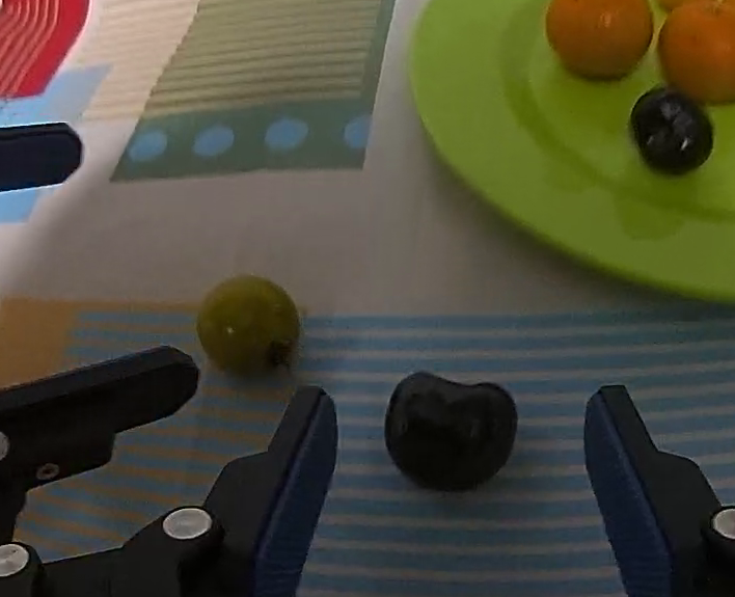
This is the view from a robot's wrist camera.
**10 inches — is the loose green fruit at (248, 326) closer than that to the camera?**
yes

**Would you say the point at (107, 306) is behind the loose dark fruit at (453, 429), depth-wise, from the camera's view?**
yes

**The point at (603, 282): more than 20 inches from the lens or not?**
no

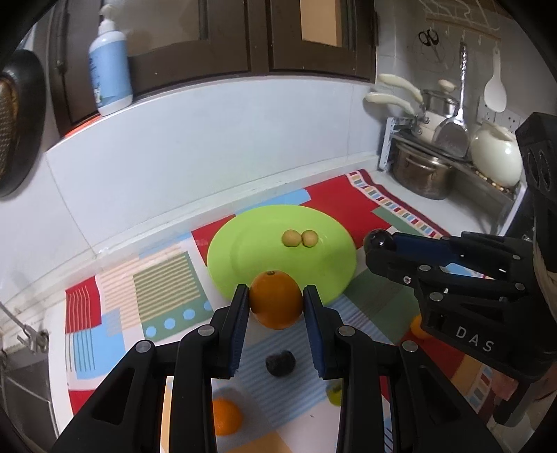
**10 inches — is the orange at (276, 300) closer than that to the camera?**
yes

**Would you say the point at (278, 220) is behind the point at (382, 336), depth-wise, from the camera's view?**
yes

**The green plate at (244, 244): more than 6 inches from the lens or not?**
yes

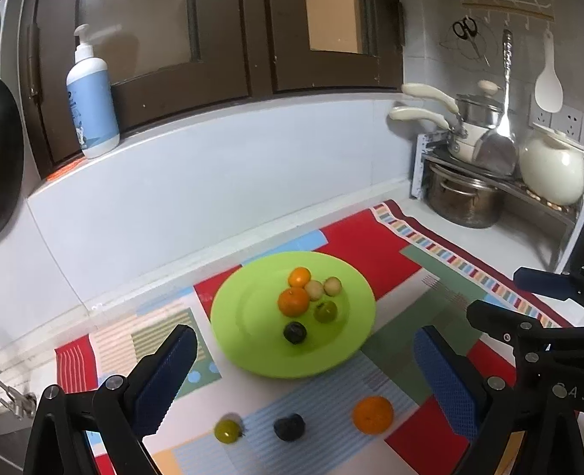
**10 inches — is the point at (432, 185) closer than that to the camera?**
no

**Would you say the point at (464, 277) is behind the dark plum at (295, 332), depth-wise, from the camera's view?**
yes

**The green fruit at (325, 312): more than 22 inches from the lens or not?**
no

